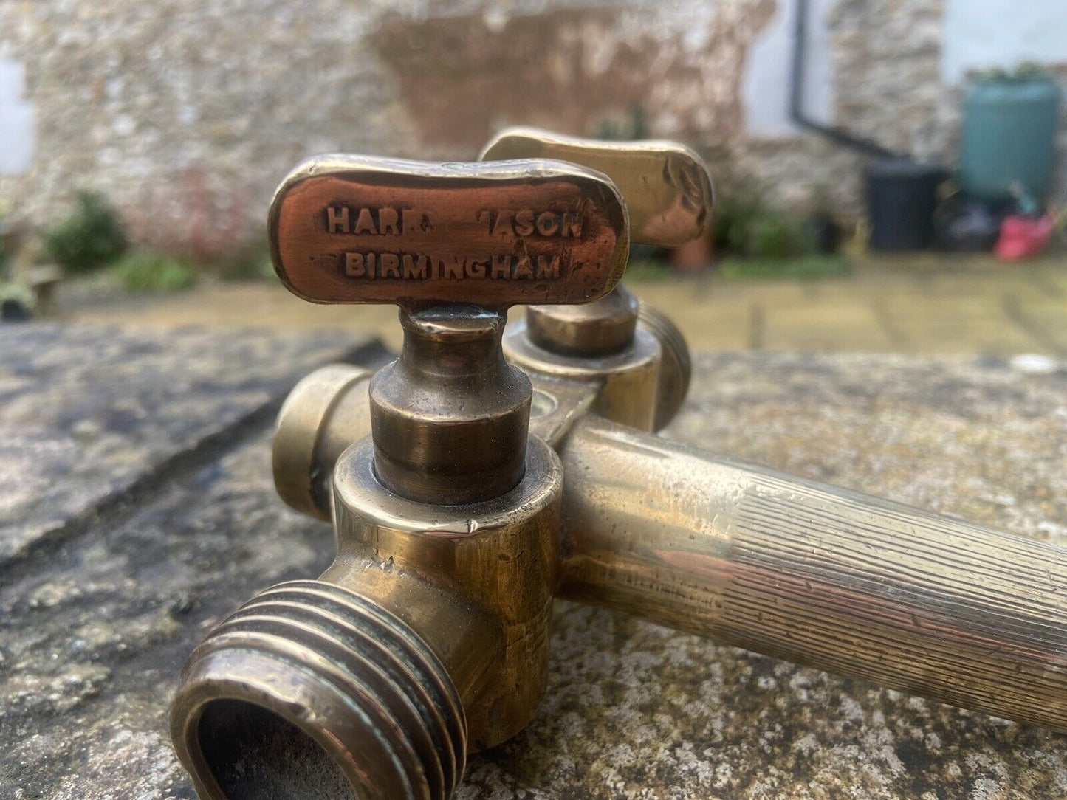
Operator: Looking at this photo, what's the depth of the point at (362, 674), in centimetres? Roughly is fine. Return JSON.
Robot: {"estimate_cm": 19}
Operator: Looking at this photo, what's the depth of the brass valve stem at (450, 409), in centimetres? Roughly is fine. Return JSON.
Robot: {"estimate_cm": 20}
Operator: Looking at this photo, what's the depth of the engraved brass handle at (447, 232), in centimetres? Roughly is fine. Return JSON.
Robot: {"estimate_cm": 19}
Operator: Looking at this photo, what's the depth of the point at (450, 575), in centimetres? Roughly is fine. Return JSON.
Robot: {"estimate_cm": 20}
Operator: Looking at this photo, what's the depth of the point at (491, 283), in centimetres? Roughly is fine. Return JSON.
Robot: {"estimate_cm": 20}
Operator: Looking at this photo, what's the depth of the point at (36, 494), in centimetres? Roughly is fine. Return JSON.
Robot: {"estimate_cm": 25}
